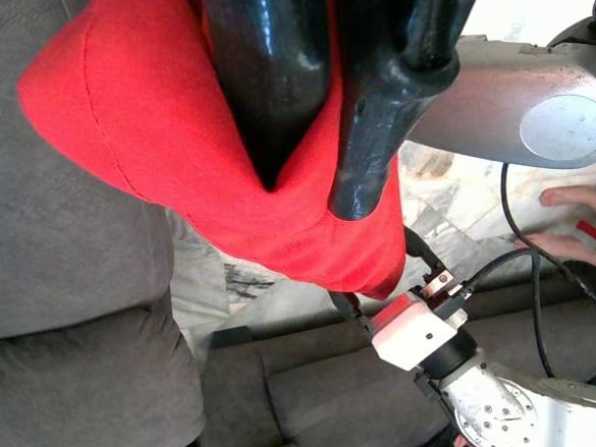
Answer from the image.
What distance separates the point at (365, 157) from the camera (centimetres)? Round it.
7 centimetres

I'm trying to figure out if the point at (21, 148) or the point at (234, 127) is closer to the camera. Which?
The point at (234, 127)

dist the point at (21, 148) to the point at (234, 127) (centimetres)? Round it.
42 centimetres

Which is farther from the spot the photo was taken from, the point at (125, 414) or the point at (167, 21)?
The point at (125, 414)

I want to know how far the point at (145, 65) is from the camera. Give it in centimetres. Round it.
6 centimetres

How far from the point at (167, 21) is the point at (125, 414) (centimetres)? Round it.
64 centimetres

